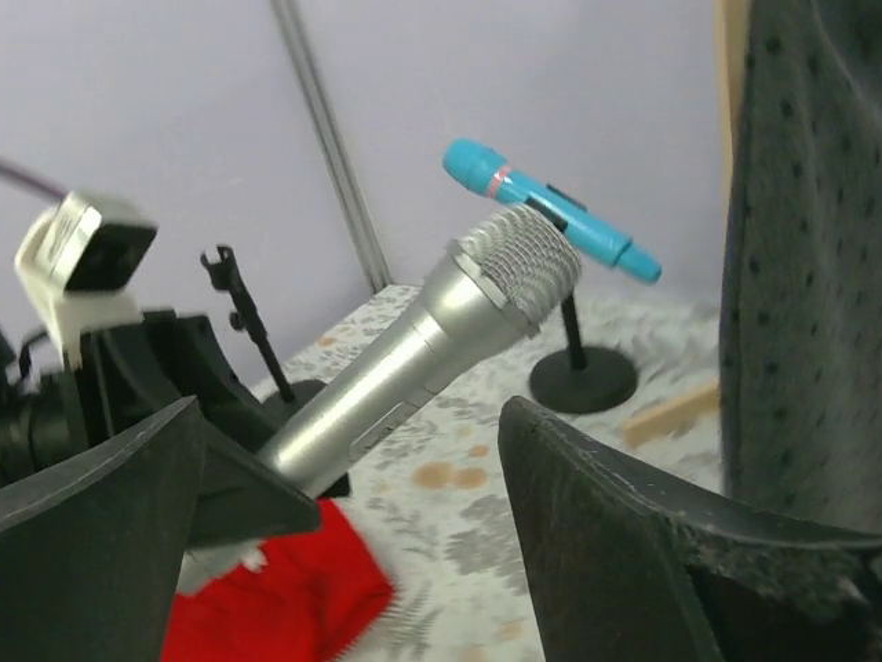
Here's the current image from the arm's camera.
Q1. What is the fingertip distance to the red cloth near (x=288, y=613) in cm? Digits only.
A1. 37.6

